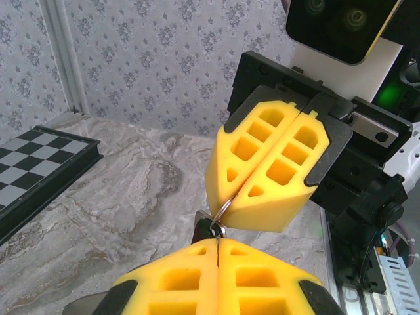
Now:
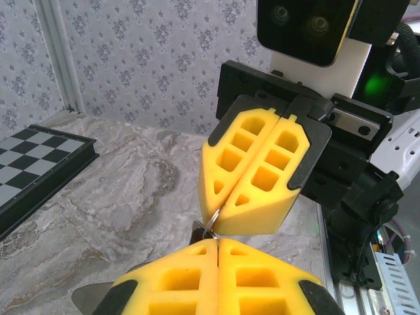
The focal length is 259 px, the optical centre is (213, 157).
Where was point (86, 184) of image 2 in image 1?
[90, 185]
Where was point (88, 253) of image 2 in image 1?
[91, 254]
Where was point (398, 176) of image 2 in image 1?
[403, 179]
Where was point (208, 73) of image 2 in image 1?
[211, 75]
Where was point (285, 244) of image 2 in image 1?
[288, 246]
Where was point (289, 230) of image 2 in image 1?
[292, 232]
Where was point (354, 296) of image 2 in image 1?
[357, 300]
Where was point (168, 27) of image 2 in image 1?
[172, 30]
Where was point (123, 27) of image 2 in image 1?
[128, 29]
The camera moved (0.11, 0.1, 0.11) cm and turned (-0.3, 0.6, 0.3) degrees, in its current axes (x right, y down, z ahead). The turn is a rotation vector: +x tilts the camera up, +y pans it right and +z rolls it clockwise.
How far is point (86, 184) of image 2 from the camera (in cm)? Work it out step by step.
Same point in image 1: (90, 185)
Lens distortion: small
Without the rotation = (90, 185) rotated by (0.3, -0.6, -0.3) degrees = (87, 184)
Parallax in x = 87 - 86 = 1 px, too small to triangulate
Depth ≈ 51.5 cm
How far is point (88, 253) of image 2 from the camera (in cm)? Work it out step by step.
Same point in image 1: (91, 254)
Lens distortion: small
Without the rotation = (91, 254) rotated by (0.3, -0.6, -0.3) degrees = (88, 254)
Parallax in y = 254 - 253 = 1 px, too small to triangulate
Depth ≈ 39.5 cm
